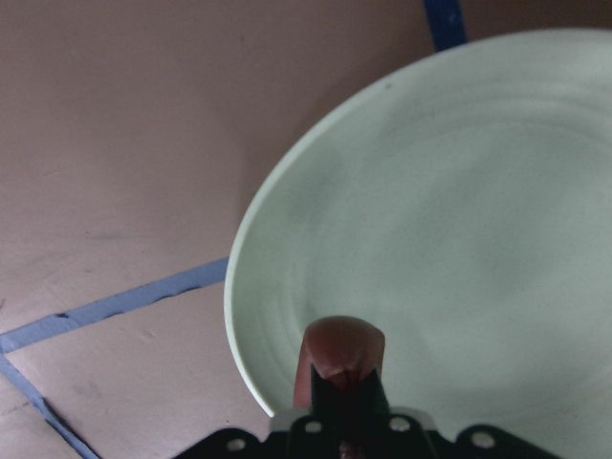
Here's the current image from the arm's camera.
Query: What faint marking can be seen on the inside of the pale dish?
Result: Faint curved rings
Query: Can you estimate how far the point at (536, 386) is from the dark bun located at (344, 349)? Use a full sentence.
Result: The distance from the dark bun located at (344, 349) to the point at (536, 386) is 112 millimetres.
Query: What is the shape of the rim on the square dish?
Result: Round
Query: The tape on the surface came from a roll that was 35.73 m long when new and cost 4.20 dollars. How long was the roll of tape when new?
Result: 35.73 m
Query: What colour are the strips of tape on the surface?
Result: Blue
